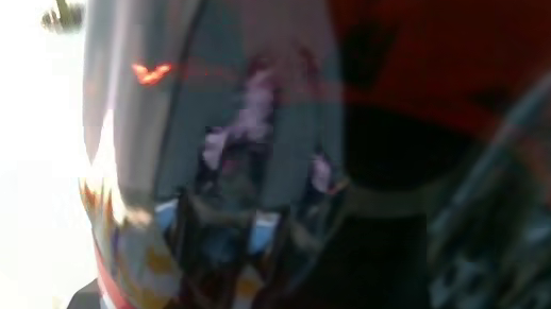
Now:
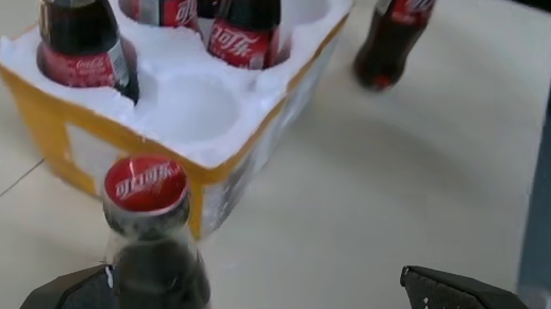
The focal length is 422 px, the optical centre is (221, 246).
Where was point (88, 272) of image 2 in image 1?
on the gripper
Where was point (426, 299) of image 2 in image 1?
on the gripper
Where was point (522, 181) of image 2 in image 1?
out of view
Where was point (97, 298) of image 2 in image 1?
on the gripper
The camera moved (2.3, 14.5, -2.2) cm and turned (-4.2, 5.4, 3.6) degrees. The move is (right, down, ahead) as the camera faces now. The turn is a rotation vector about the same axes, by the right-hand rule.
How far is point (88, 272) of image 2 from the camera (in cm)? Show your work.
Match in image 1: it moves with the camera, so can't triangulate
Estimated depth ≈ 9.3 cm
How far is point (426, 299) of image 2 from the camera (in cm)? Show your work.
Match in image 1: it moves with the camera, so can't triangulate
Estimated depth ≈ 9.3 cm
